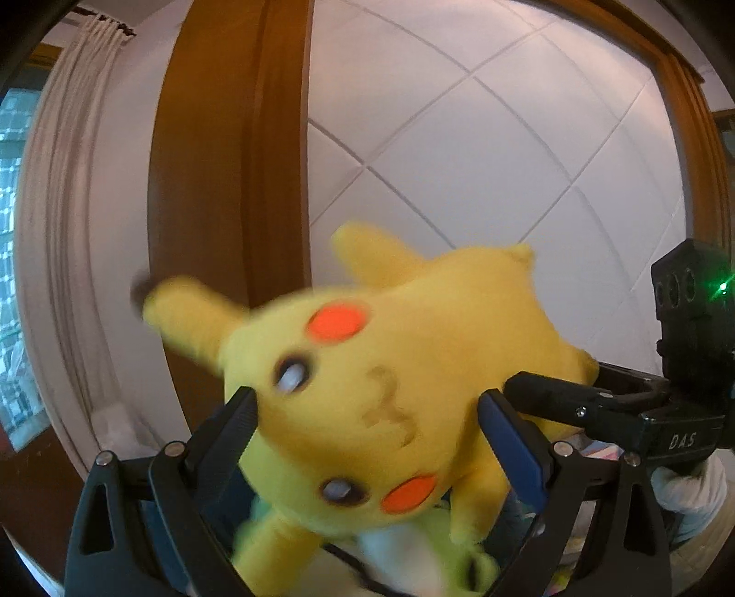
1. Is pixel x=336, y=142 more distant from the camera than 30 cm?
Yes
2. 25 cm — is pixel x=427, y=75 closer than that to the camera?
No
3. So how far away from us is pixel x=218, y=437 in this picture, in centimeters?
Approx. 7.7 cm
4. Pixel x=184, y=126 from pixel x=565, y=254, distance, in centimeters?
Approx. 106.1 cm
